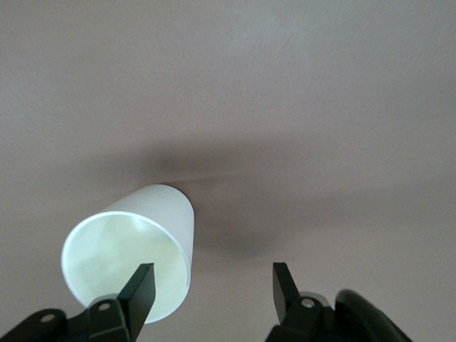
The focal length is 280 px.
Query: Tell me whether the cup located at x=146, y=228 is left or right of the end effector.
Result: The cup located at x=146, y=228? left.
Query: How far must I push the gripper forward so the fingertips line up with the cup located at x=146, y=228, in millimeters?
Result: The cup located at x=146, y=228 is 79 millimeters ahead.
